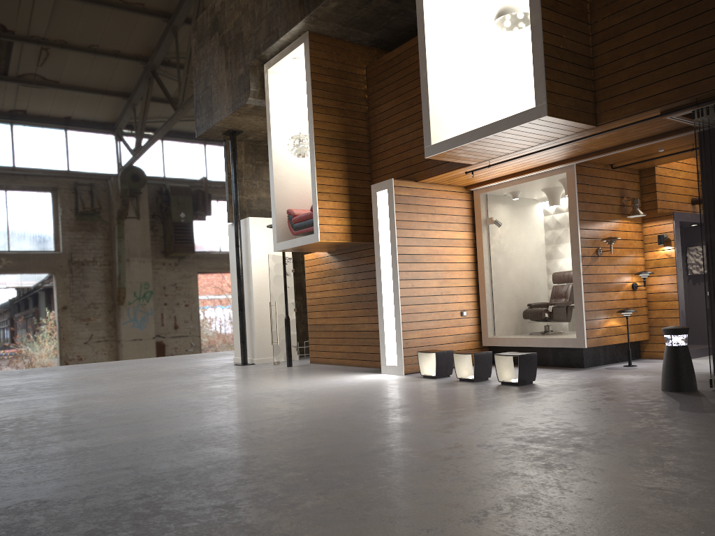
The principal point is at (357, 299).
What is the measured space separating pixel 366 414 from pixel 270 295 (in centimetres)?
693

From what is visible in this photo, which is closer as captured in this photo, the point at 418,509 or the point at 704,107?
the point at 418,509

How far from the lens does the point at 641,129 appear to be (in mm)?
7538

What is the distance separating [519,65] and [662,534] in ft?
26.0

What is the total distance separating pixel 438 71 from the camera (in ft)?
27.6

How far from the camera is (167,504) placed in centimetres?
355

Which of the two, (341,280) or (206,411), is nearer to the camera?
(206,411)

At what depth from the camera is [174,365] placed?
14429 millimetres

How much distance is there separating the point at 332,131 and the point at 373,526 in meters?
8.48

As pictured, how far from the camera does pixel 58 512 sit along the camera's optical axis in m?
3.51

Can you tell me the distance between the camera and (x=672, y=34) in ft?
21.5

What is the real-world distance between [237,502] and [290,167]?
8939 mm

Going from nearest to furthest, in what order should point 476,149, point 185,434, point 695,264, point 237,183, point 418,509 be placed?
point 418,509 → point 185,434 → point 476,149 → point 695,264 → point 237,183

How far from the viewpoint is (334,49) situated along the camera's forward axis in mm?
10596

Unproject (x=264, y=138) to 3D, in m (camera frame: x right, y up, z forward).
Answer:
(-2.11, 3.66, 14.09)

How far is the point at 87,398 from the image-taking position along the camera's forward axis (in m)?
8.91

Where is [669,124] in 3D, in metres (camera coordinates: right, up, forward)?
(3.73, 2.08, 7.38)

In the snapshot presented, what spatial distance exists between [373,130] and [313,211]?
188cm

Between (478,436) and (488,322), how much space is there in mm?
5785

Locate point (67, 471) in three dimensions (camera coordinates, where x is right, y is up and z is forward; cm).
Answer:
(-211, -125, 449)

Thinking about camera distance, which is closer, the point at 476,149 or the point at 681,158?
the point at 476,149

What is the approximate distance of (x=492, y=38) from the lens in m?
9.09

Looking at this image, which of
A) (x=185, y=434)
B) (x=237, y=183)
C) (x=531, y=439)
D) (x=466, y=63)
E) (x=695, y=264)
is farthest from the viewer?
(x=237, y=183)
